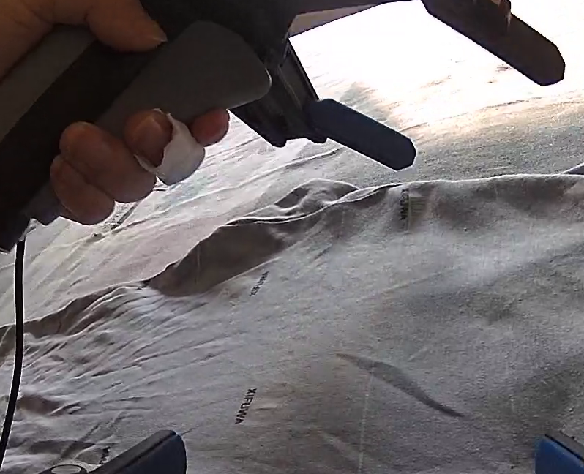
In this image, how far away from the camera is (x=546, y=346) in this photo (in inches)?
6.37

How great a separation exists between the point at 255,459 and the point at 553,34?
51.4 cm

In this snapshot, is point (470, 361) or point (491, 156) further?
point (491, 156)

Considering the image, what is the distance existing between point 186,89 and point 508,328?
13.5 cm

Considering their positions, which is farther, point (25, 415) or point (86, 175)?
point (25, 415)

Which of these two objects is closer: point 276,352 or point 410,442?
point 410,442

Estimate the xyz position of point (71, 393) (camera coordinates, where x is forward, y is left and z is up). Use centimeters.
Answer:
(28.6, 12.9, -8.5)

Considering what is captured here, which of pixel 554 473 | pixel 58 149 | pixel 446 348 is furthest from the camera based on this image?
pixel 446 348

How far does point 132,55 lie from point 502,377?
0.513 ft

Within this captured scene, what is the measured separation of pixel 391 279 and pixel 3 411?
269 mm

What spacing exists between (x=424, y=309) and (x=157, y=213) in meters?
0.370

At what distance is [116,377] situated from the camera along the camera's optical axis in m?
0.277

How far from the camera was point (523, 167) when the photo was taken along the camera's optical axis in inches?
11.17

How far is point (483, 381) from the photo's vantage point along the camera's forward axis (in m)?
0.165

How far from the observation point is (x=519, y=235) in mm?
217

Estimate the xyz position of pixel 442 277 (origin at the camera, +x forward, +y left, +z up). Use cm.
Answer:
(22.0, -6.2, -1.6)

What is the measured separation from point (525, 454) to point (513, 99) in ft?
1.005

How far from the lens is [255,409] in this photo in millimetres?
205

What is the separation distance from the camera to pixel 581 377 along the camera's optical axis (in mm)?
145

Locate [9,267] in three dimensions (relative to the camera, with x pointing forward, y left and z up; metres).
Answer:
(0.666, 0.384, -0.029)

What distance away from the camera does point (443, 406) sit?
0.164 m

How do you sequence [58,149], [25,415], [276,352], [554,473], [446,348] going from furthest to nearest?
[25,415] > [276,352] > [446,348] > [58,149] > [554,473]

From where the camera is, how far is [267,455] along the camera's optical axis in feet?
0.596
